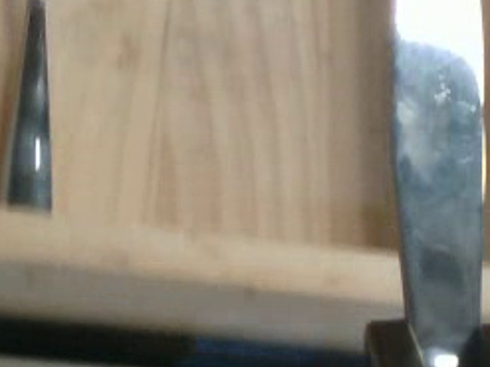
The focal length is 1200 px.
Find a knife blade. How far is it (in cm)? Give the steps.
Location: (437, 68)
Edge pixels: (393, 71), (483, 71)
Span in pixels = 483 − 393 = 90 px
True span ≈ 1.3 cm
Distance from the camera = focal length × true span ÷ span in pixels = 1200 × 1.3 ÷ 90 = 17.3 cm
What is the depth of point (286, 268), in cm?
33.9
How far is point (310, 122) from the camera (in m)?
0.473
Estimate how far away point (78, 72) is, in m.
0.459
